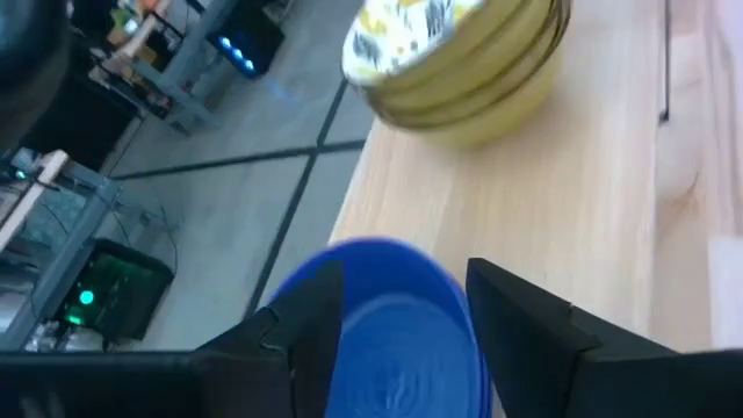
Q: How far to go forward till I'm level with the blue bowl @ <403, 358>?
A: About 0.06 metres, forward only.
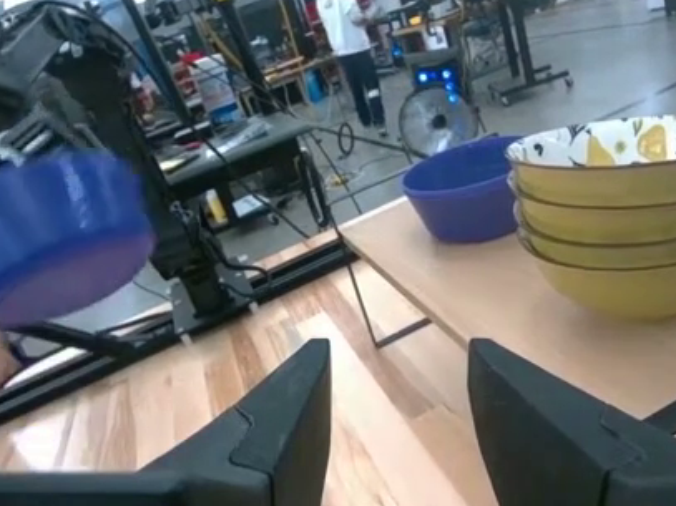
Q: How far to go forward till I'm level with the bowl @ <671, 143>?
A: About 0.20 metres, forward only.
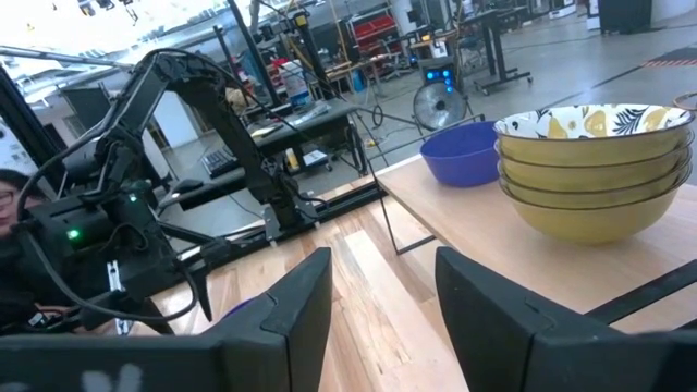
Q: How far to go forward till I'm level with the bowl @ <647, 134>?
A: About 0.10 metres, forward only.
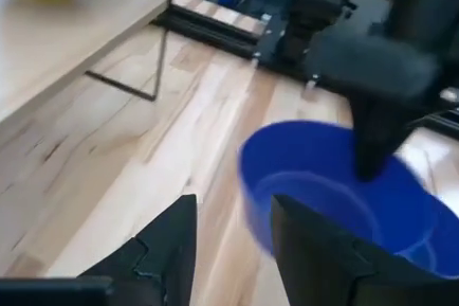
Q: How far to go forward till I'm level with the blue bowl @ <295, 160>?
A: About 0.16 metres, forward only.
